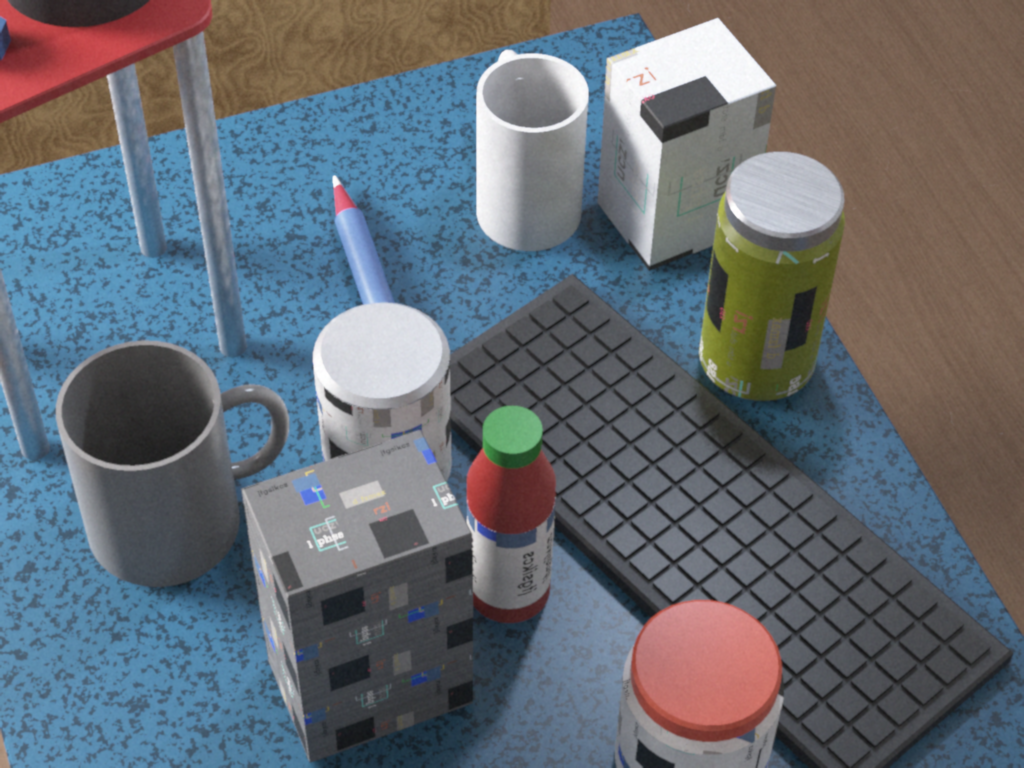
Prompt: what depth is point (527, 247) at
(in centimeters) Just the number.
Response: 131.1

Prompt: So which is further, the keyboard seen at (725, 527) or the box seen at (364, 592)?
Response: keyboard

Prompt: Distance of the bottle seen at (511, 517) from the lens (centimeters)? Just the number.
Response: 106.3

Prompt: What's the spatial distance between point (787, 244) and the bottle seen at (511, 517) (centimeters)? Just the number.
Response: 21.9

Prompt: i need the depth for the jar seen at (700, 690)
(in centimeters) Just the number.
Response: 100.3

Prompt: For point (257, 160) and point (620, 728), which is farther from the camera?
Response: point (257, 160)

Prompt: Point (417, 705) — depth (centimeters)? Just the number.
Response: 108.9

Prompt: So how far away from us is point (115, 508) in this picture (centimeters)? Just the number.
Response: 109.8

